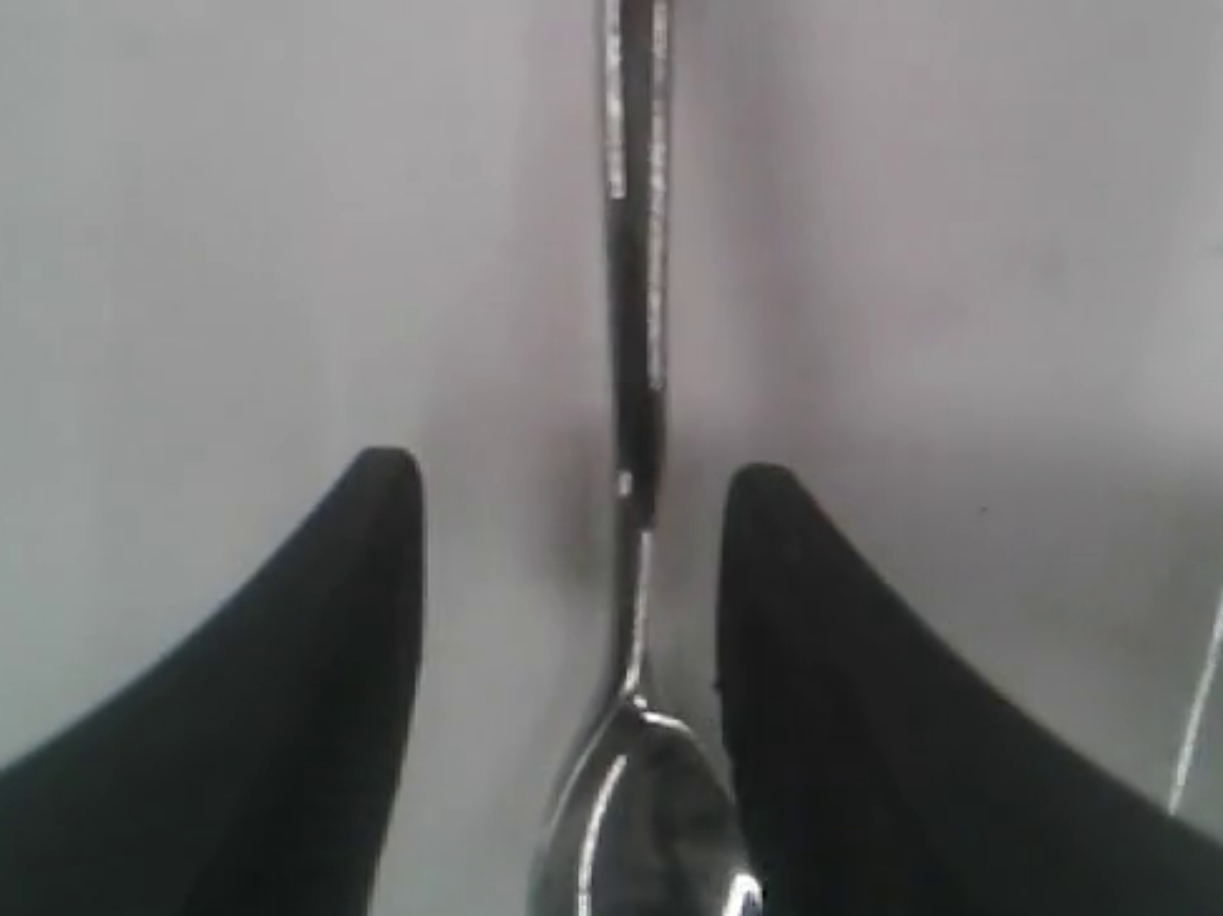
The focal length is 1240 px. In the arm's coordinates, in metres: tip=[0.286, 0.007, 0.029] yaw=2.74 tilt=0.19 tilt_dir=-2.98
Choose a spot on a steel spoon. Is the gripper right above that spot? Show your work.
Steel spoon: at (640, 859)
Spot straight below the gripper: (546, 484)
Error right in the picture: about 0.012 m
Error up in the picture: about -0.049 m
Picture right, in the arm's axes = (cos(yaw), sin(yaw)) = (cos(2.74), sin(2.74)) = (-0.920, 0.391)
Picture up, in the arm's axes = (-sin(yaw), cos(yaw)) = (-0.391, -0.920)
Move = error right * picture right + error up * picture up = 0.012 * (-0.920, 0.391) + (-0.049) * (-0.391, -0.920) = (0.008, 0.050) m
Goal = tip + move = (0.286, 0.007) + (0.008, 0.050) = (0.294, 0.057) m
Distance to move = sqrt(0.008^2 + 0.050^2) = 0.051 m
Lined up (within 0.02 m)? 0.051 >= 0.02, so no
